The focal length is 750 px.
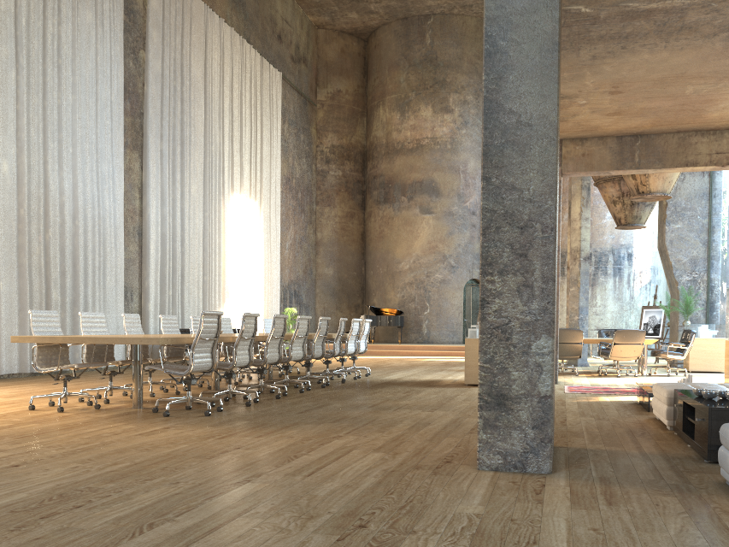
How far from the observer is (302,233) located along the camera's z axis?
2608 centimetres

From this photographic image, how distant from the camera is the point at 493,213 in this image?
4.61 m

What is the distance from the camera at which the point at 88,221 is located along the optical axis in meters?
14.0

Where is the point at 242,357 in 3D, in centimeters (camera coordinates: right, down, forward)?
(-136, 94, 829)

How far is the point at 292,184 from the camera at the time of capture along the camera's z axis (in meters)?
25.2

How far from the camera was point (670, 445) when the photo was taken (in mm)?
5557

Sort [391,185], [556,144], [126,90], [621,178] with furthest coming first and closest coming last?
1. [391,185]
2. [621,178]
3. [126,90]
4. [556,144]

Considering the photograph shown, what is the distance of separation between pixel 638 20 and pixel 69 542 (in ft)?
22.9

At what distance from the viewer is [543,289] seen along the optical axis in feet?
14.8

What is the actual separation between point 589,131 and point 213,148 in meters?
10.4

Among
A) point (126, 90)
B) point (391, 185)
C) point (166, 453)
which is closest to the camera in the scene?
point (166, 453)

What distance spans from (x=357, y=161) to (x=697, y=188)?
44.7ft

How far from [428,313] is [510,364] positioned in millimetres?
21541

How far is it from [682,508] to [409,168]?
23484mm

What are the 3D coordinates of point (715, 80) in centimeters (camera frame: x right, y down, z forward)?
(419, -228, 931)

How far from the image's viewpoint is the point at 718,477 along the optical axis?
4.35m

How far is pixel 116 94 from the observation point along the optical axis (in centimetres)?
1508

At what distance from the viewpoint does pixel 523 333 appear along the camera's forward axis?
4.51 m

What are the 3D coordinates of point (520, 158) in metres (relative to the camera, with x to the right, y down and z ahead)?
(0.93, -0.68, 4.59)

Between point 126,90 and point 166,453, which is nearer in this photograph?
point 166,453

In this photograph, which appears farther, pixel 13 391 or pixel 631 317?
pixel 631 317

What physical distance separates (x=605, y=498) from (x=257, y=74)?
19961mm

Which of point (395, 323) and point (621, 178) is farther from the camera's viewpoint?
point (395, 323)
